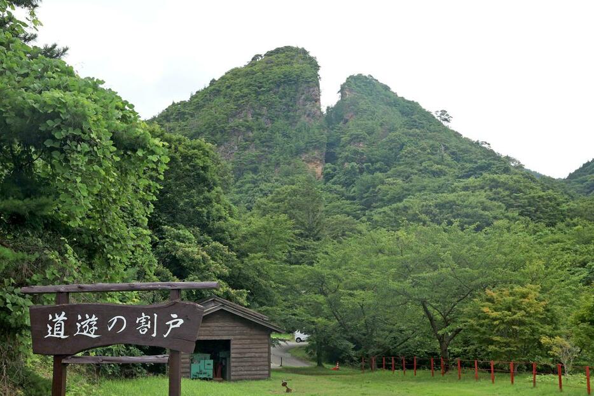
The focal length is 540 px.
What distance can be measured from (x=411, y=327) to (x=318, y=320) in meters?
4.67

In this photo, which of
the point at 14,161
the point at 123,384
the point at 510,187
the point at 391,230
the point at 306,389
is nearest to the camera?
the point at 14,161

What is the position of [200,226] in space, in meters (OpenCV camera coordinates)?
(-5.18, 1.54, 29.05)

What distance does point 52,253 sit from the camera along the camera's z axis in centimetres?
793

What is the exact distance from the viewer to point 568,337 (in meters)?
19.4

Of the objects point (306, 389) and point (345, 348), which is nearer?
point (306, 389)

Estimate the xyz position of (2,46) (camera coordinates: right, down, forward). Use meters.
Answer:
(-4.46, -2.30, 8.19)

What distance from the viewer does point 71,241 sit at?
875cm

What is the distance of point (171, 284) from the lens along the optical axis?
6434 millimetres

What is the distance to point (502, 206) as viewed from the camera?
50.7 metres

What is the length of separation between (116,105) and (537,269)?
62.0 ft

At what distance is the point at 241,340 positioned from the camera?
2248cm

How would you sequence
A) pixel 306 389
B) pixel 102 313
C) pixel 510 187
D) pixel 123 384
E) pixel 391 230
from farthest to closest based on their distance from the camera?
1. pixel 510 187
2. pixel 391 230
3. pixel 306 389
4. pixel 123 384
5. pixel 102 313

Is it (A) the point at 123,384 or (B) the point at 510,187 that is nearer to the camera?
(A) the point at 123,384

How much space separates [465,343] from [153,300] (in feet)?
45.9

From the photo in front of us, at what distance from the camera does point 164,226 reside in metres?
25.6

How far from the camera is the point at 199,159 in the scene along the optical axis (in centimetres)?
2816

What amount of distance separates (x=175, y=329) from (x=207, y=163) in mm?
22561

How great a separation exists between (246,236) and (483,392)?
18.4m

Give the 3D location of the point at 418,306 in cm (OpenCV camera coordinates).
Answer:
(552, 495, 2462)

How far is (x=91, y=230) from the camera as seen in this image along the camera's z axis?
347 inches

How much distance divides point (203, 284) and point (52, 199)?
2548mm

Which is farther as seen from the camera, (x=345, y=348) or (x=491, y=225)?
(x=491, y=225)
